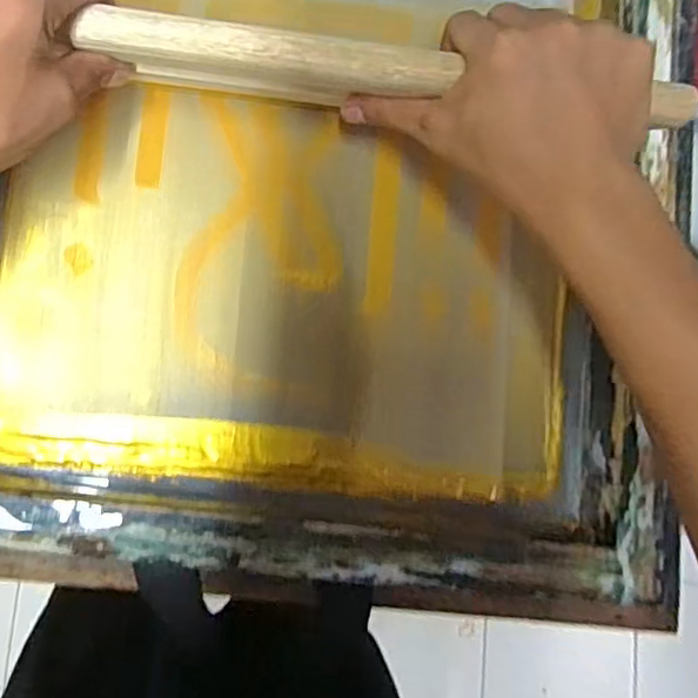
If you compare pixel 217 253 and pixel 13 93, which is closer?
pixel 13 93

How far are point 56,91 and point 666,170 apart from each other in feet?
1.181

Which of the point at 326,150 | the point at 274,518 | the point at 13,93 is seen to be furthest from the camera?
the point at 326,150

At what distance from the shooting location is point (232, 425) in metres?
0.413

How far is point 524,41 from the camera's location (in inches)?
11.97

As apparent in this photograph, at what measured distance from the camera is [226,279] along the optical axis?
16.22 inches

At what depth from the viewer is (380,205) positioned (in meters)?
0.441

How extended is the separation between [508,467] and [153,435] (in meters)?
0.224

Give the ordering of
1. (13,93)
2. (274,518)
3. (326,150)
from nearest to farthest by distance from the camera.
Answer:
1. (13,93)
2. (274,518)
3. (326,150)

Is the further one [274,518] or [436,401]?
[436,401]

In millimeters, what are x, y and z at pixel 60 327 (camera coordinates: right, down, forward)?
(-179, -15, 384)

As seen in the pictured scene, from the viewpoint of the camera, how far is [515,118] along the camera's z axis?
1.044 feet

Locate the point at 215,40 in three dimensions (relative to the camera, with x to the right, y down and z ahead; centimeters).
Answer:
(-6.5, -14.8, 29.6)

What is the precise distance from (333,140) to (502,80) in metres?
0.141

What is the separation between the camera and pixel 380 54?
31.9 centimetres

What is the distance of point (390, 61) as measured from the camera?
32.0cm

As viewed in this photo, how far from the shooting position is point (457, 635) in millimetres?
1468

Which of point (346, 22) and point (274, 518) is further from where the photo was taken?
point (346, 22)

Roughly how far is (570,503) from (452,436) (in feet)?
0.263

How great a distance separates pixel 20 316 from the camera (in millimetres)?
378

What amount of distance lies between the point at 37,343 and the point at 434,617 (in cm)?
124.7

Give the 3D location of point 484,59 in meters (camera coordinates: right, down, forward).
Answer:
(0.059, -0.136, 0.309)

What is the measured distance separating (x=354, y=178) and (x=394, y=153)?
1.23 inches
